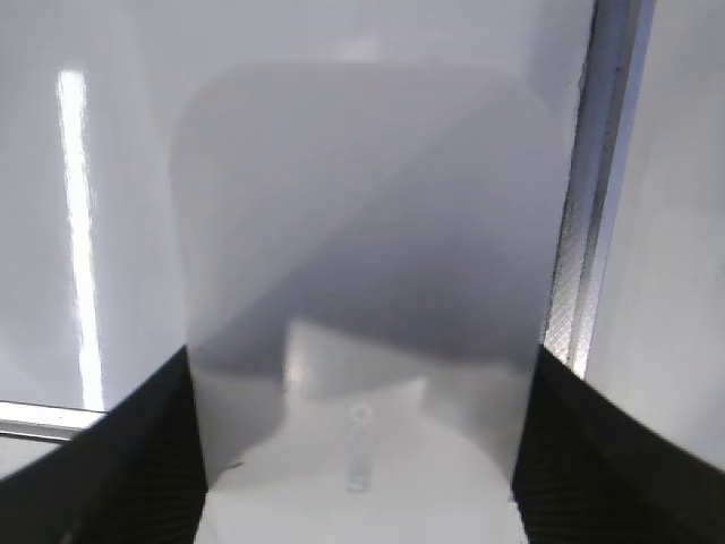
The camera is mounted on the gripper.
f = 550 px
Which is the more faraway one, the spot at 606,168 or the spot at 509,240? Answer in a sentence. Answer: For the spot at 606,168 versus the spot at 509,240, the deeper object is the spot at 606,168.
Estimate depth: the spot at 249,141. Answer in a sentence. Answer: Relative to the camera, the spot at 249,141 sits at a depth of 9.7 cm.
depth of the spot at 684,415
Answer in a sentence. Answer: Along the camera's viewing axis, the spot at 684,415 is 24.4 cm out.
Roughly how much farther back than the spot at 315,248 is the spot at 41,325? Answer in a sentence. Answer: Along the optical axis, the spot at 41,325 is offset behind the spot at 315,248 by 17.0 cm.
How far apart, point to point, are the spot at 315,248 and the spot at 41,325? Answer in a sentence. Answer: The 3D distance between the spot at 315,248 and the spot at 41,325 comes to 22.8 cm.
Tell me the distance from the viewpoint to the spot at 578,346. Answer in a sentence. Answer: The scene depth at the spot at 578,346 is 23.8 cm.
